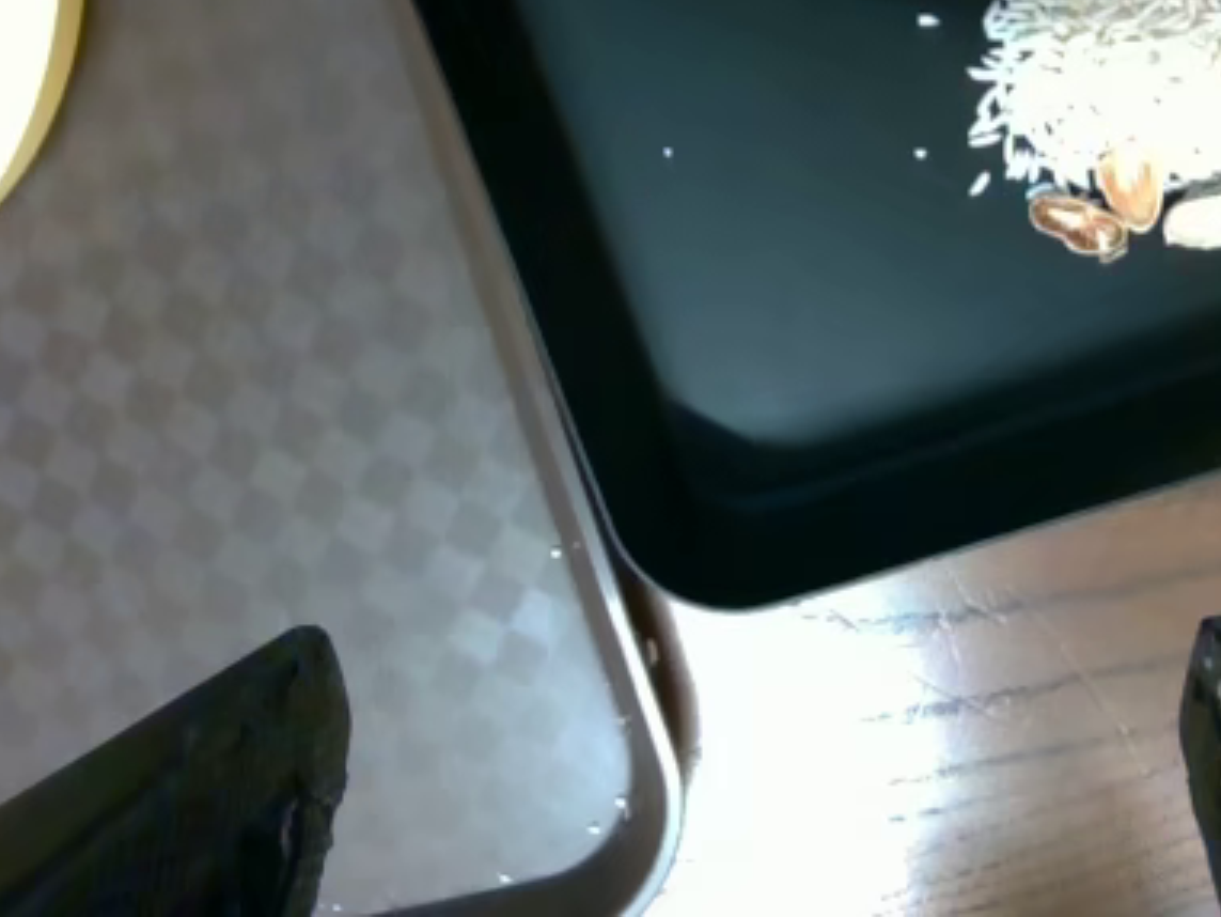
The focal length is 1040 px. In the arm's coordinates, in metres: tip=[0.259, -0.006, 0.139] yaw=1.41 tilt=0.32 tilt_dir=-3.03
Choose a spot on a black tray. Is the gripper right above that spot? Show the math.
Black tray: at (870, 386)
Spot straight below the gripper: (803, 410)
Error right in the picture ≈ 0.015 m
Error up in the picture ≈ 0.007 m
Picture right, in the arm's axes = (cos(yaw), sin(yaw)) = (cos(1.41), sin(1.41)) = (0.160, 0.987)
Picture up, in the arm's axes = (-sin(yaw), cos(yaw)) = (-0.987, 0.160)
Move = error right · picture right + error up · picture up = 0.015 · (0.160, 0.987) + 0.007 · (-0.987, 0.160) = (-0.005, 0.016) m
Target = tip + move = (0.259, -0.006) + (-0.005, 0.016) = (0.254, 0.010) m
Distance to move = √((-0.005)² + 0.016²) = 0.017 m
Lined up (within 0.02 m)? 0.017 < 0.02, so yes
